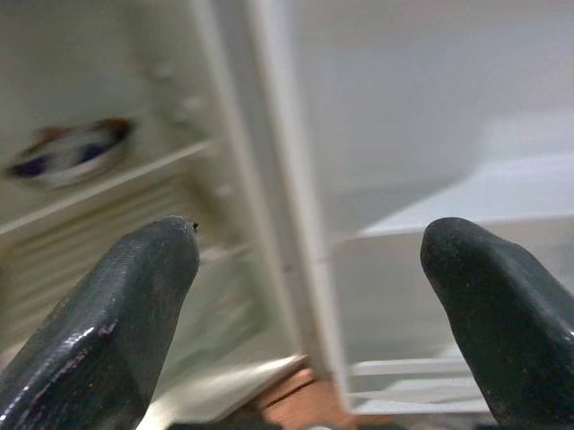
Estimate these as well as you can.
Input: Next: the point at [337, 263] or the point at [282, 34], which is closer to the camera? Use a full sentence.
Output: Checking the point at [337, 263] against the point at [282, 34], the one with less depth is the point at [282, 34].
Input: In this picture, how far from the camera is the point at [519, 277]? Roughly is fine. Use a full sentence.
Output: The point at [519, 277] lies at roughly 66 millimetres from the camera.
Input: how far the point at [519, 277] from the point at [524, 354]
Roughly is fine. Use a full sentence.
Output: The segment joining the point at [519, 277] and the point at [524, 354] has a length of 13 millimetres.
